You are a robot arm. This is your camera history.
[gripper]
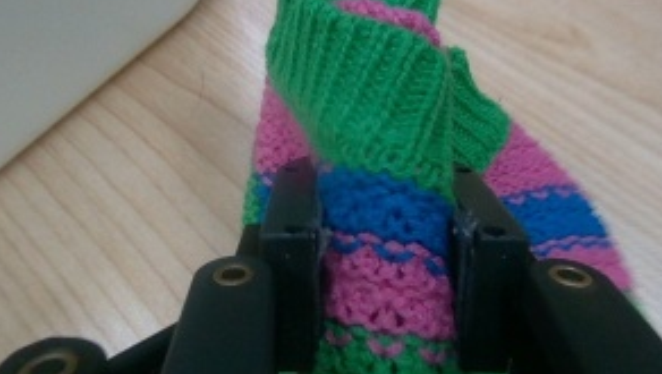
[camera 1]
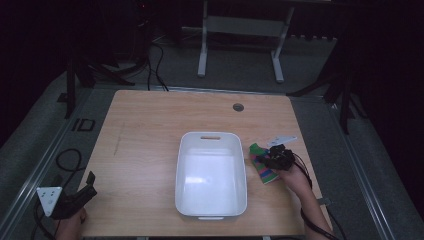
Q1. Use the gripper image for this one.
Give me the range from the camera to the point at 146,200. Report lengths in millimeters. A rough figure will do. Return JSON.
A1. {"estimate_mm": 140}

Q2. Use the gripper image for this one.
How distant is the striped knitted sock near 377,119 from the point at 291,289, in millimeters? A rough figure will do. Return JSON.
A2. {"estimate_mm": 34}

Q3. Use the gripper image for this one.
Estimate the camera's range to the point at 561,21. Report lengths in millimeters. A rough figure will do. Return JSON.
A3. {"estimate_mm": 167}

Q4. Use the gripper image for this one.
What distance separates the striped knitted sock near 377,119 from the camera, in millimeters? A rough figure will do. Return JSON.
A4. {"estimate_mm": 88}

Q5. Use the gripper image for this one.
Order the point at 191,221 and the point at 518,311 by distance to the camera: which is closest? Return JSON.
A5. {"estimate": "point at 518,311"}

